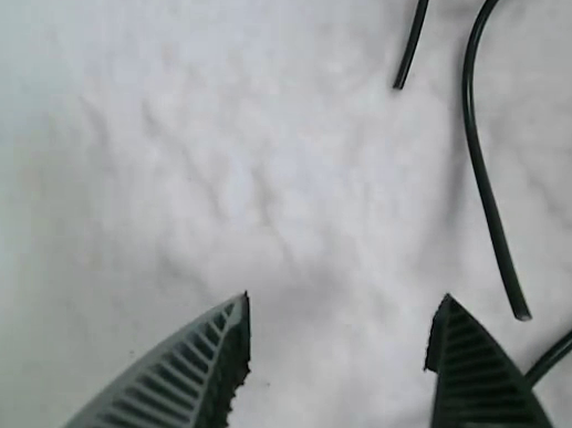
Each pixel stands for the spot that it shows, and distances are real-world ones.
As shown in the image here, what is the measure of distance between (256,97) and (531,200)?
0.085 m

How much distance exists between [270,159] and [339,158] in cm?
2.1

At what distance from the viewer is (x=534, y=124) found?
0.472 ft

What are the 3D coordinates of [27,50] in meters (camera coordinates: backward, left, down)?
(-0.170, 0.088, -0.056)

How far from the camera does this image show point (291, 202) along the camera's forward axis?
15.3 cm

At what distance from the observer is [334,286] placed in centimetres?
15.0

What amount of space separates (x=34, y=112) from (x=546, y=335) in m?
0.173

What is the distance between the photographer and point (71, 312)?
0.163m

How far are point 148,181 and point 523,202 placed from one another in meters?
0.112

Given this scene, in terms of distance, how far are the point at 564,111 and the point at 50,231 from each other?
0.528 feet

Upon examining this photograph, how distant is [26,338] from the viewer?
165mm

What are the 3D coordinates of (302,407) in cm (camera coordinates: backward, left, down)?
(-15.0, -0.5, 5.7)

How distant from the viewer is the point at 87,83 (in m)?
0.166

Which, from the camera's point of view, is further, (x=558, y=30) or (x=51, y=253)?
(x=51, y=253)

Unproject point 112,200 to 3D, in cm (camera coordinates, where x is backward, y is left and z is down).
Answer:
(-16.2, 5.7, -0.4)

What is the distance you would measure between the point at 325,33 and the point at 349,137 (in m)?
0.033

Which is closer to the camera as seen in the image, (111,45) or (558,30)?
(558,30)

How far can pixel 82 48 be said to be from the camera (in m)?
0.166

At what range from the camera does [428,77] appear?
149 mm

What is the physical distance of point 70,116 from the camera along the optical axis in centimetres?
16.6
